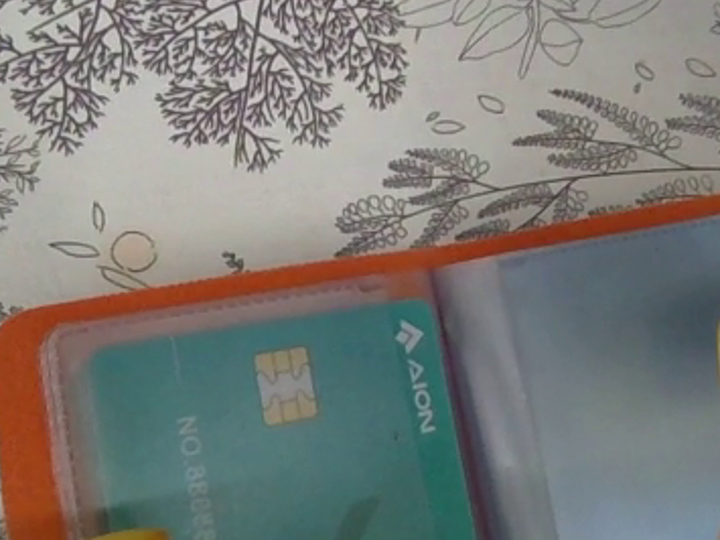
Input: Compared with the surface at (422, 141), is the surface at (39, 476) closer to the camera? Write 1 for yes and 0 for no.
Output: 1
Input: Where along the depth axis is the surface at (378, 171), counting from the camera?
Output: 15 cm
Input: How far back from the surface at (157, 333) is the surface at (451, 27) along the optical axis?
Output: 4 cm
